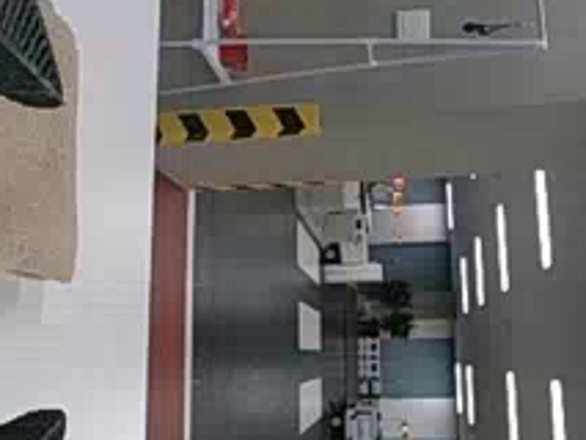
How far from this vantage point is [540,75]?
214.1 centimetres

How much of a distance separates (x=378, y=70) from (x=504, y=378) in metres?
7.76

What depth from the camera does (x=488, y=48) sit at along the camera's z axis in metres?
2.11

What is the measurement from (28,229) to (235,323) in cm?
391.5

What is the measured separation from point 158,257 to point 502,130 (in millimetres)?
1656

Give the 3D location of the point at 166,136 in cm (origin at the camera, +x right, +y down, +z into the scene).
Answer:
(-49.9, -32.9, 239.0)

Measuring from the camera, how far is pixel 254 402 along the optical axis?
15.070 ft

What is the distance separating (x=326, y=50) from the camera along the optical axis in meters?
2.32

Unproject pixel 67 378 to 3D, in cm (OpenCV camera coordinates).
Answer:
(-17.0, 12.0, 44.5)

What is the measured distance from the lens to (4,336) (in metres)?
0.38

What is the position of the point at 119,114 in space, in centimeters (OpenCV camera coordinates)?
(-16.0, -9.7, 55.9)

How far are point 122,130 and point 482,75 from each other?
187.5 centimetres

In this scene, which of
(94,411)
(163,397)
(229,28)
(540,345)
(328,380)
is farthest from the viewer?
(328,380)

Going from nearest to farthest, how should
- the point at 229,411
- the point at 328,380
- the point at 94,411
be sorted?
the point at 94,411
the point at 229,411
the point at 328,380

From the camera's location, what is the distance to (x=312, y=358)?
7.55m

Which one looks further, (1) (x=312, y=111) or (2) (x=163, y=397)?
(2) (x=163, y=397)

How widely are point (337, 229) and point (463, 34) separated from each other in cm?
685.2

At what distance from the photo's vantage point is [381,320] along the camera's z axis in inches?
492.28

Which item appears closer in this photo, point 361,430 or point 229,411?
point 229,411

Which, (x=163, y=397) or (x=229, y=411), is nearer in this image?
(x=163, y=397)

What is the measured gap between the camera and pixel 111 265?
20.74 inches

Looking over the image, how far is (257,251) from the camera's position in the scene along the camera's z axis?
4.91m

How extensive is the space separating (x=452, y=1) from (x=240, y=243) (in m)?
2.54
